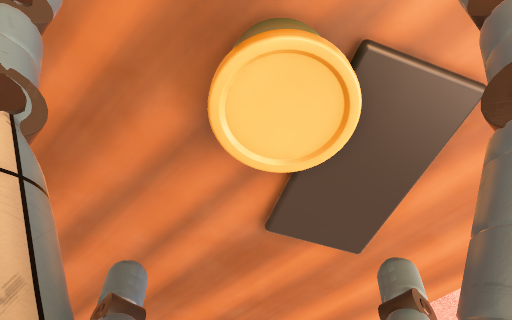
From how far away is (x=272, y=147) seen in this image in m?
0.172

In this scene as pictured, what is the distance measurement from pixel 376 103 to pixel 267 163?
2.82 inches

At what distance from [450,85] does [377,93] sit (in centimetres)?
3.7

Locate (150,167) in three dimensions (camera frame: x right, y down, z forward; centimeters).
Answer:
(-6.6, 0.5, 23.7)

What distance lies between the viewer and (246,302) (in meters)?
0.319

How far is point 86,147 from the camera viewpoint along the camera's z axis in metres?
0.228

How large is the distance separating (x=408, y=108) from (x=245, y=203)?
0.116 metres

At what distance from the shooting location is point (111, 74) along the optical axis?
0.660ft

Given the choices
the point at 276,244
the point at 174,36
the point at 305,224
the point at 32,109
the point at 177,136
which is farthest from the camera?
the point at 276,244

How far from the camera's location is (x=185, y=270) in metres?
0.295

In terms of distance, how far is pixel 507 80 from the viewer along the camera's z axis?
6.5cm

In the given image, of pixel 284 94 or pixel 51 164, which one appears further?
pixel 51 164

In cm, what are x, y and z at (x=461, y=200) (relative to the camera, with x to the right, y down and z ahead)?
(13.6, 2.7, 25.2)

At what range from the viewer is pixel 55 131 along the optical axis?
22.2 cm

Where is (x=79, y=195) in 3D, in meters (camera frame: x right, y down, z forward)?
(-0.116, 0.023, 0.250)

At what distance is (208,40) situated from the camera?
0.625ft

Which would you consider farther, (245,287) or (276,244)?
(245,287)

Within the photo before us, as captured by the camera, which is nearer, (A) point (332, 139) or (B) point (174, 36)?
(A) point (332, 139)

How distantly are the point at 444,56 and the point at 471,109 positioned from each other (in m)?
0.033

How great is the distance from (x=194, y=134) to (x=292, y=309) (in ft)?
0.615

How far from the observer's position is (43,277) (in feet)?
0.162

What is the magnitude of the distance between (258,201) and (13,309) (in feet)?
0.694

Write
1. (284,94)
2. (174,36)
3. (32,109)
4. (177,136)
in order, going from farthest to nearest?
(177,136) > (174,36) > (284,94) > (32,109)
